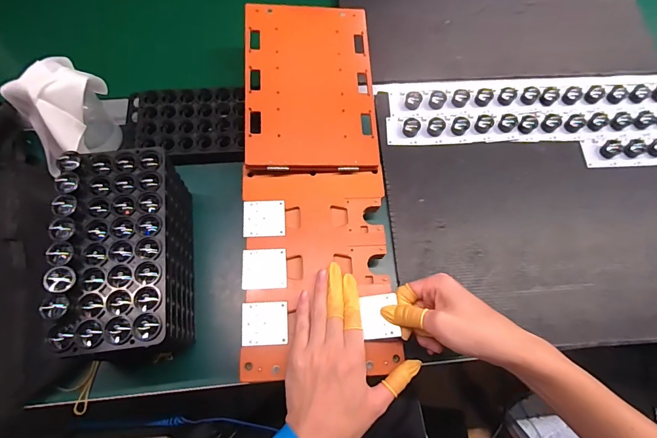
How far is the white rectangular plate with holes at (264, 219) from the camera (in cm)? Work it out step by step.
Edge pixels: (243, 219), (285, 219)
True size ≈ 4.9 cm
Size in the image = 285 - 243 = 42 px
Focal length ≈ 370 px
Distance = focal length · true size / size in the image = 370 · 4.9 / 42 = 43.2 cm
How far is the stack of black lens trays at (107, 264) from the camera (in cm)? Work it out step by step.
Edge pixels: (118, 150), (117, 352)
True size ≈ 20.5 cm
Size in the image = √((118 - 117)² + (352 - 150)²) = 202 px
Distance = focal length · true size / size in the image = 370 · 20.5 / 202 = 37.5 cm
